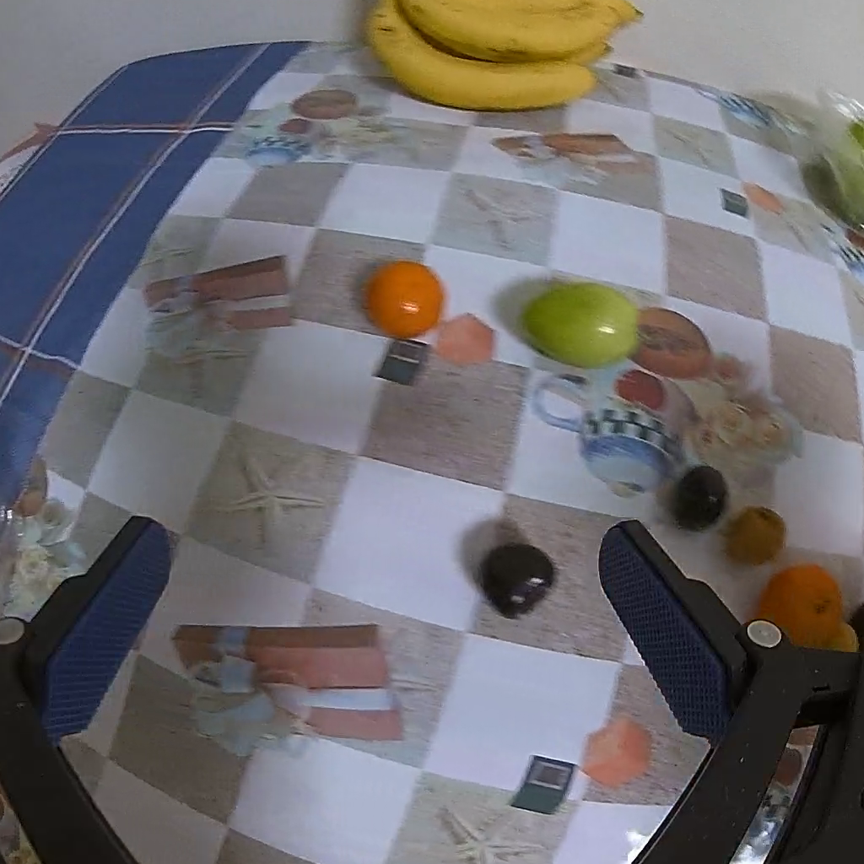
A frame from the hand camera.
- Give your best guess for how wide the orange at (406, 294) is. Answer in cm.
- 3.7cm
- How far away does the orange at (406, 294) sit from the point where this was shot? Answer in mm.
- It's about 236mm away.
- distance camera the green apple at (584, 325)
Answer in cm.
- 21.4cm from the camera.
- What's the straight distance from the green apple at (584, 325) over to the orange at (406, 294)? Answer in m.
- ~0.082m
